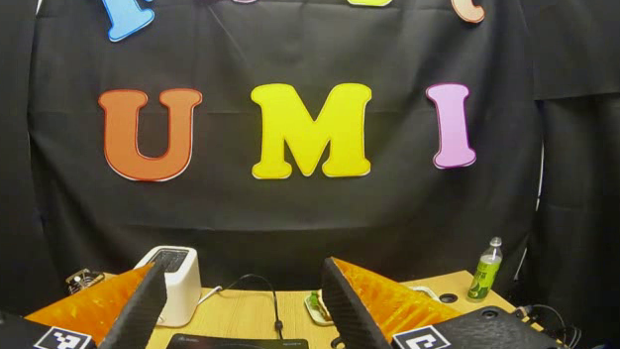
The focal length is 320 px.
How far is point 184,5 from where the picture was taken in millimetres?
722

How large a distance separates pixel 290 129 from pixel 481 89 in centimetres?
62.9

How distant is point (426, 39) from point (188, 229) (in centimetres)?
93.6

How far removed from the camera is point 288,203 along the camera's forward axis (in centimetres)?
84.1

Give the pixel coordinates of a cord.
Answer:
(278, 329)

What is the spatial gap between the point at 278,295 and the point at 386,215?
382mm

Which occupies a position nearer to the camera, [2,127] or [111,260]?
[2,127]

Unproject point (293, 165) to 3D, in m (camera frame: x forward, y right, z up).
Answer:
(0.838, -0.043, 0.028)

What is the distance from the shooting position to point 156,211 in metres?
0.79

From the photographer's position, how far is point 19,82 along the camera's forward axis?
0.59 metres

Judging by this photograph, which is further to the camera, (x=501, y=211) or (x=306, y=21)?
(x=501, y=211)

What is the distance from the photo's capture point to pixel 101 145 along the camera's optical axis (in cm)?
73.7

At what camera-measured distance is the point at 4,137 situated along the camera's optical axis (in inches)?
22.15

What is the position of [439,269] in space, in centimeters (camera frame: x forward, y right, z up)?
(94.2, 43.2, -36.0)

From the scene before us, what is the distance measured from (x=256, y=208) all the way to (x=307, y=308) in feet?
1.08

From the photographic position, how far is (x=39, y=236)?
0.68 m

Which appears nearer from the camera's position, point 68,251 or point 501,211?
point 68,251

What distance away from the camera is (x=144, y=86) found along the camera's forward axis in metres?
0.74
